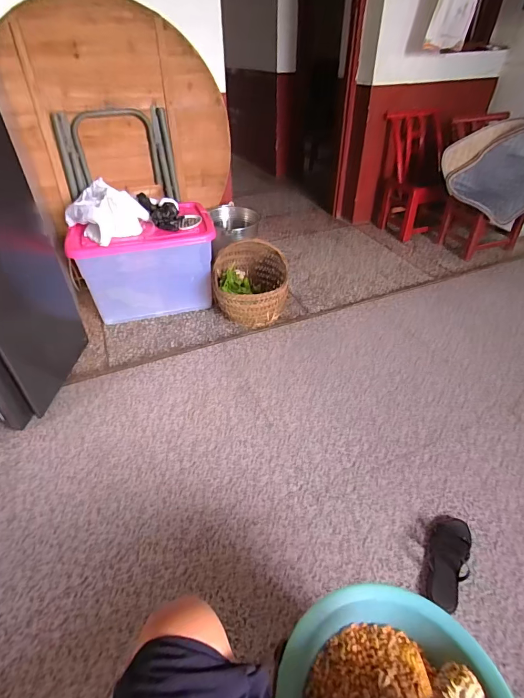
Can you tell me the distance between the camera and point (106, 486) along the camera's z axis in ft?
3.666

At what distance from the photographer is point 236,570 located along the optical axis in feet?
3.116

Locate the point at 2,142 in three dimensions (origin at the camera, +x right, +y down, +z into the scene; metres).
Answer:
(-0.778, -0.620, 1.125)

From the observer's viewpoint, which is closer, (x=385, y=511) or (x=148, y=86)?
(x=385, y=511)

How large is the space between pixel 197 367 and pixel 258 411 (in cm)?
34.1

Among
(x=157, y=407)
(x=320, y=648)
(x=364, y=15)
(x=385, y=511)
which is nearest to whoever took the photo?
(x=320, y=648)

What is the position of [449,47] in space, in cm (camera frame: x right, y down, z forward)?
(99.1, -159.7, 198.3)

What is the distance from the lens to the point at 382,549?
99.7 centimetres

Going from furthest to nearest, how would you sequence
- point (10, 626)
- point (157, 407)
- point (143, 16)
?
point (143, 16) > point (157, 407) > point (10, 626)

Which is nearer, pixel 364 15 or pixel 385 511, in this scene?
pixel 385 511

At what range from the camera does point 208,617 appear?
44.5 centimetres

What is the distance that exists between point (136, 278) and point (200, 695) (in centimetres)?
161.8

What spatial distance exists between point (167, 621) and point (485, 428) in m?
1.191

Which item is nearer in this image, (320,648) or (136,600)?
(320,648)

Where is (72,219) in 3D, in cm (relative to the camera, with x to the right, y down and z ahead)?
(-79.2, -54.1, 156.7)

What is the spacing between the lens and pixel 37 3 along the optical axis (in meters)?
1.415

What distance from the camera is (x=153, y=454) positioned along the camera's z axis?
1.205 m

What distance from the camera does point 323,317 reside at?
70.34 inches

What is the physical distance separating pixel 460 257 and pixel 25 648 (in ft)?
8.335

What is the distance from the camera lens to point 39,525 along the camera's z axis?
1.025m

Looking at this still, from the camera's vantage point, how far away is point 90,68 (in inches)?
62.03

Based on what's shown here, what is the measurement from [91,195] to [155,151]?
414 mm

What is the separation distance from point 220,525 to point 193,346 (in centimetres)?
82.0
